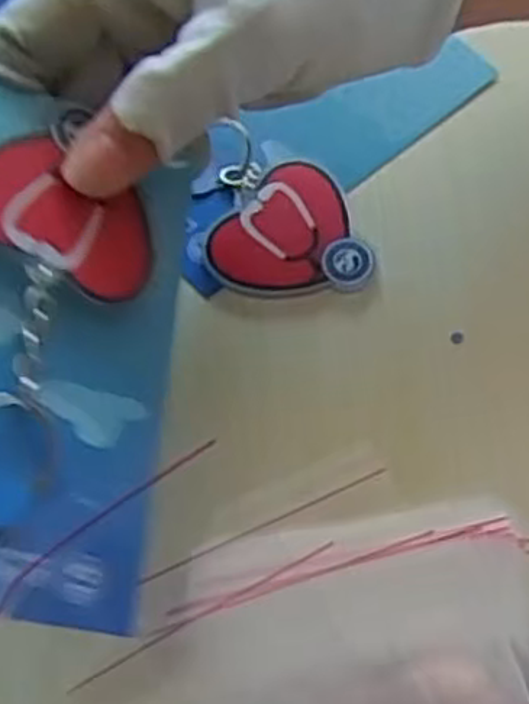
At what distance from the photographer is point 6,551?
0.220 meters

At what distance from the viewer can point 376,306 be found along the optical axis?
12.73 inches

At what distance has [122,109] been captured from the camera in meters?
0.244

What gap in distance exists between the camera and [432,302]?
32.2 centimetres

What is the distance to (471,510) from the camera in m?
0.291

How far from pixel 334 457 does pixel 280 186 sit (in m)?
0.098

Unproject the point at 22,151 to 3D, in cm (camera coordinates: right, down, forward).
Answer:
(-6.0, -5.0, 24.6)

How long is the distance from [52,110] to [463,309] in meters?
0.143

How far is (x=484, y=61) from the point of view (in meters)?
0.358

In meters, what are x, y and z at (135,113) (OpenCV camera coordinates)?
(-0.032, -0.058, 0.243)

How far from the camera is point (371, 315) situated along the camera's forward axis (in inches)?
12.69

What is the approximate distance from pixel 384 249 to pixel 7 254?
5.46 inches

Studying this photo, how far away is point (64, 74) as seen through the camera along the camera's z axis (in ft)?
0.863

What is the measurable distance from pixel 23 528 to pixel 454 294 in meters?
0.164

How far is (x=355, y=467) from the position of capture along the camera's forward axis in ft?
0.976

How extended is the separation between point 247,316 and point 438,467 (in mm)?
79

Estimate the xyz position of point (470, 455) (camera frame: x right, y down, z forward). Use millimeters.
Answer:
(62, 32, 298)

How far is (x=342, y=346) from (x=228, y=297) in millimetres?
41
